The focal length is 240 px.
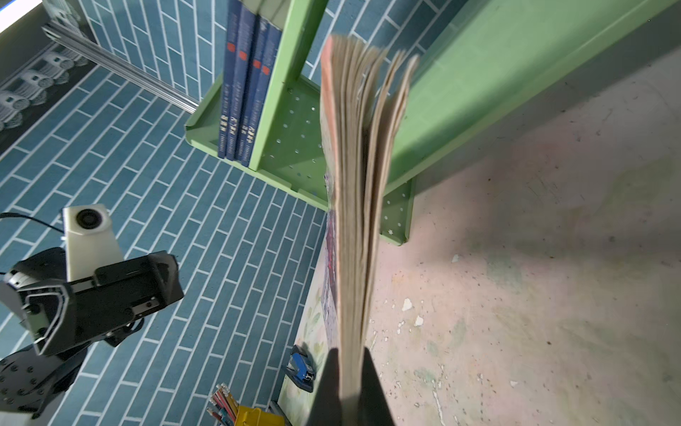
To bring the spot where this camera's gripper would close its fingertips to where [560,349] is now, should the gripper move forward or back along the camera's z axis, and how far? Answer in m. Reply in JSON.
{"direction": "forward", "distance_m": 0.097}

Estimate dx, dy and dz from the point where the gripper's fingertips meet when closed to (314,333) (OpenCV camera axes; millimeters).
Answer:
(-79, 216, 525)

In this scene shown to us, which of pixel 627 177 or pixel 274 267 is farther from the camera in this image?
pixel 274 267

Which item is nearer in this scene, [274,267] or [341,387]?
[341,387]

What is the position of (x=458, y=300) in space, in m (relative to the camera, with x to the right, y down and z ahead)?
(0.135, 0.086, 0.290)

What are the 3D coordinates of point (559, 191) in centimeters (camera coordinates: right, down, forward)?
(21.0, -2.9, 23.8)

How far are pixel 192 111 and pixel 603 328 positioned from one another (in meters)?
1.046

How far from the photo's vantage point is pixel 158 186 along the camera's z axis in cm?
71.9

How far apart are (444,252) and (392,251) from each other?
0.413 feet

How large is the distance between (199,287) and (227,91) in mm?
645

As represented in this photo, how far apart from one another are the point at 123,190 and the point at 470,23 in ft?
2.869

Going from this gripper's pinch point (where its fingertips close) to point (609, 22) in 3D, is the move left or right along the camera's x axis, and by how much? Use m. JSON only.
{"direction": "right", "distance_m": 0.140}

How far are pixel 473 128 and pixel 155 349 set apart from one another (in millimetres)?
824

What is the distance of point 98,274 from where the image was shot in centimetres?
25.5

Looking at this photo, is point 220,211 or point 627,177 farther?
point 220,211

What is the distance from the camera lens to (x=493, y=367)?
22.9 centimetres

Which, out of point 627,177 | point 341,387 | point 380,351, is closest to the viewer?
point 341,387

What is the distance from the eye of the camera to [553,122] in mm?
269

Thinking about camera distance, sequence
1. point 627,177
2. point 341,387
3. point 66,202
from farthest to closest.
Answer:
1. point 66,202
2. point 627,177
3. point 341,387

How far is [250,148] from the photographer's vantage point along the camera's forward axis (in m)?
0.283

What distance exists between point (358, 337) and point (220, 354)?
2.560ft

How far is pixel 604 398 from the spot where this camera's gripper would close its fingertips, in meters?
0.199

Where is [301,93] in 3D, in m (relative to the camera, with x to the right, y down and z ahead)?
(-0.077, -0.209, 0.413)

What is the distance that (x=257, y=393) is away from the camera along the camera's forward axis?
700 mm

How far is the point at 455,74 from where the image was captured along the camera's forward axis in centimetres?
24.5

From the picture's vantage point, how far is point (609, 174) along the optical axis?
0.207 metres

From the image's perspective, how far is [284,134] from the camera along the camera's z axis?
1.232 feet
